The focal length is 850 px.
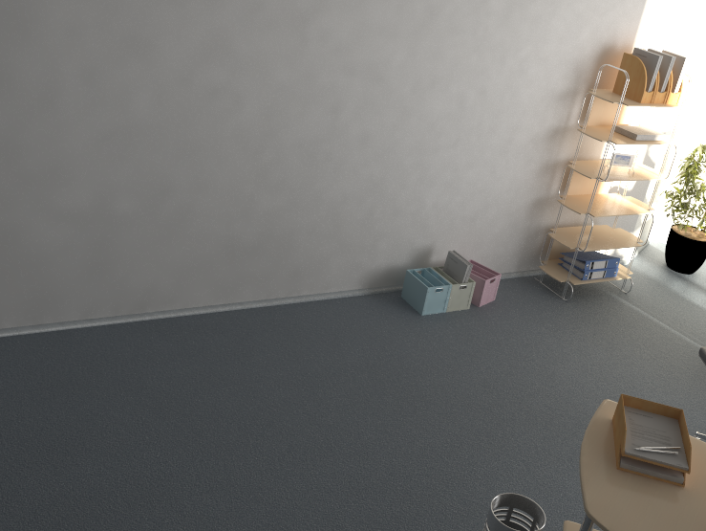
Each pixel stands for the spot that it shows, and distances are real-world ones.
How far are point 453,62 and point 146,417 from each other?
2.61 m

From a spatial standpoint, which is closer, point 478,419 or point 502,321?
point 478,419

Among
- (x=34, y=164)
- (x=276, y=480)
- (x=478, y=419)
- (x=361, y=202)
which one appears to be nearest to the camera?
(x=276, y=480)

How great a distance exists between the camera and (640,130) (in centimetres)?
553

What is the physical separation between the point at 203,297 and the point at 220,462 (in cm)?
132

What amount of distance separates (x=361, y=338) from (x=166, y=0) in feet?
6.86

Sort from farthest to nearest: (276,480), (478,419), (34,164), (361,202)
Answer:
(361,202)
(478,419)
(34,164)
(276,480)

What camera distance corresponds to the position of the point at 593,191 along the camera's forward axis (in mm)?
5430

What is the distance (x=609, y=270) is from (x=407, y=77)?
2.11 m

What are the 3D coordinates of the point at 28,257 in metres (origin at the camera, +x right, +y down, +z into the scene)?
(-1.60, -0.04, 4.19)

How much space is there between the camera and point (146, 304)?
4.63m

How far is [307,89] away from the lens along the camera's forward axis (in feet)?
14.8

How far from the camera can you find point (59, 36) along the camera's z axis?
3.79m

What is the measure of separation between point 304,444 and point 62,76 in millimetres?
2010

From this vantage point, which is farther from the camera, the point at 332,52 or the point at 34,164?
the point at 332,52

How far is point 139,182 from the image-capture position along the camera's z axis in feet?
14.1

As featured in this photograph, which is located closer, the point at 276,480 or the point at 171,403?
the point at 276,480

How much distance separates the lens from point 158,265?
4.56 metres

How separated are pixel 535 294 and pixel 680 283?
136cm

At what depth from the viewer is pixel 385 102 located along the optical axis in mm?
4792

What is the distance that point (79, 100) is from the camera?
396cm

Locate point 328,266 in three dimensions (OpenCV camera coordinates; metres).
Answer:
(-0.15, 0.01, 5.13)

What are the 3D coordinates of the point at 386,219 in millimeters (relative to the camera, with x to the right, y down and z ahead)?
(205, -282, 5183)
